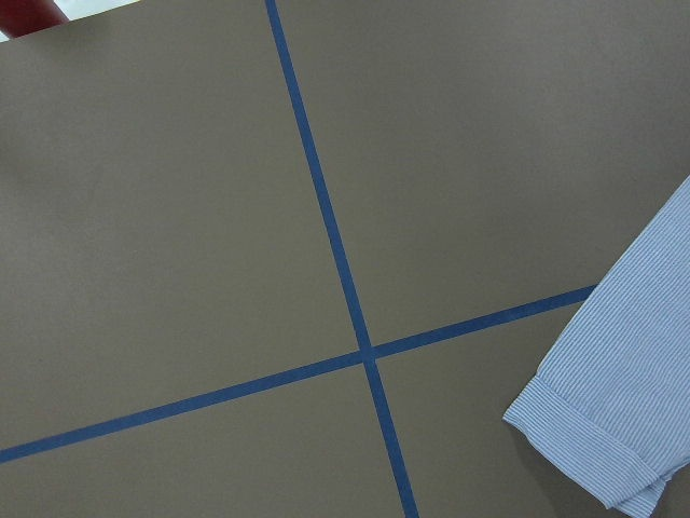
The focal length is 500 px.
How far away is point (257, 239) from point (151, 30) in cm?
24.7

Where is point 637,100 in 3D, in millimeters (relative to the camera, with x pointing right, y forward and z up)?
(257, 440, 142)

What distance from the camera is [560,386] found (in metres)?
0.384

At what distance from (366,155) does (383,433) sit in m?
0.235

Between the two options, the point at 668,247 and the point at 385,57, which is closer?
the point at 668,247

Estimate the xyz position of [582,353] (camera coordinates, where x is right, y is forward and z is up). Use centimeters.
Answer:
(18.4, 39.0, -7.1)

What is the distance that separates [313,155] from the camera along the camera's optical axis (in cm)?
45.0

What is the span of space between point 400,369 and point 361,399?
0.127ft

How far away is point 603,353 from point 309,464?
0.243m

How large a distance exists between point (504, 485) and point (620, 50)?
39.0cm

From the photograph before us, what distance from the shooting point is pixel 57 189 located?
0.460 meters

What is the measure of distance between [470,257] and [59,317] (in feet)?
1.157

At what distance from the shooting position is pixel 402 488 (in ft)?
1.239

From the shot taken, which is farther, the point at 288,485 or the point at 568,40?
the point at 568,40

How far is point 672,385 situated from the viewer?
37.8 centimetres

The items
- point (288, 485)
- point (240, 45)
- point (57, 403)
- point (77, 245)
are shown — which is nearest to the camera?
point (288, 485)

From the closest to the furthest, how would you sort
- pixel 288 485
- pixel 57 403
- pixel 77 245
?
1. pixel 288 485
2. pixel 57 403
3. pixel 77 245

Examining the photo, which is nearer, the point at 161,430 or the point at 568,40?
the point at 161,430

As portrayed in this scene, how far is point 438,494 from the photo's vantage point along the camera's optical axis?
0.375 m

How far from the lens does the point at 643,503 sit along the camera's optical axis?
0.359 meters

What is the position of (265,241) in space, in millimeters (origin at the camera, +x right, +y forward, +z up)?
(-69, 433, 18)

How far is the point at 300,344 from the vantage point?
0.409 metres

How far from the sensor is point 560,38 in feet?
1.514
